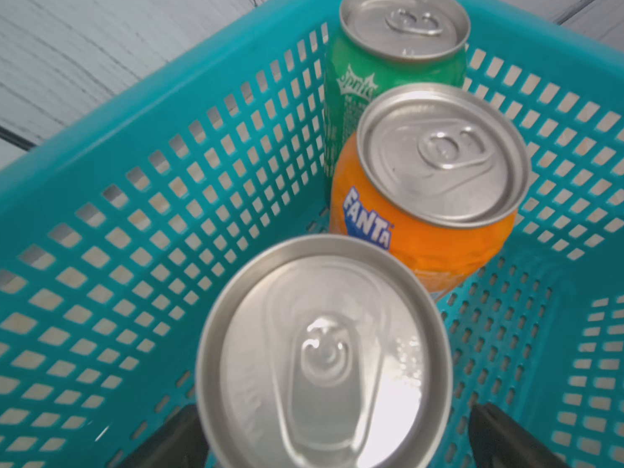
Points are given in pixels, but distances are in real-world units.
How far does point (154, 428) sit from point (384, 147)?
168 millimetres

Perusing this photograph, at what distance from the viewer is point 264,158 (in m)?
0.168

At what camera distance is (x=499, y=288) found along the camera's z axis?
17.6 cm

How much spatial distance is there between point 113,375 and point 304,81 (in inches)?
7.21

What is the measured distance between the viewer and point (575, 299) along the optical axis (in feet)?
0.543

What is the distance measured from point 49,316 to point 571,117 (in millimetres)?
244

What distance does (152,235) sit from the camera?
0.446 ft

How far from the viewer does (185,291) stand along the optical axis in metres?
0.161

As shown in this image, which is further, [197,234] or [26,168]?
[197,234]

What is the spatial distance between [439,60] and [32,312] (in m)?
0.178

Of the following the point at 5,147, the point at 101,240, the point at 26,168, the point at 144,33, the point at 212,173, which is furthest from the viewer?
the point at 144,33

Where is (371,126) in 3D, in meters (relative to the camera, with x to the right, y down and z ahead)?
(0.020, -0.032, 0.093)

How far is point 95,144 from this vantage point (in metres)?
0.105

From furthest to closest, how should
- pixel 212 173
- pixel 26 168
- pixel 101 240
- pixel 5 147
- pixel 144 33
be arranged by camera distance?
pixel 144 33 → pixel 5 147 → pixel 212 173 → pixel 101 240 → pixel 26 168

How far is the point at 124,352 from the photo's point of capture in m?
0.145

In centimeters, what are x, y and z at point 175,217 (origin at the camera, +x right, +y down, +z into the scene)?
(-7.2, -0.7, 15.6)

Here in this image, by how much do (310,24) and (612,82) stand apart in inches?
5.62

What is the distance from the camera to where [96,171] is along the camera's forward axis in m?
0.108

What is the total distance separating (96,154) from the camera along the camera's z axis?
106mm

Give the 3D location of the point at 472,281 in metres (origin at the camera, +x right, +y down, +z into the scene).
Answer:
(0.107, 0.030, 0.178)

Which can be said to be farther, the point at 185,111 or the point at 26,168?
the point at 185,111

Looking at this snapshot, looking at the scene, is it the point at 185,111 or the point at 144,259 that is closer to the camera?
the point at 185,111
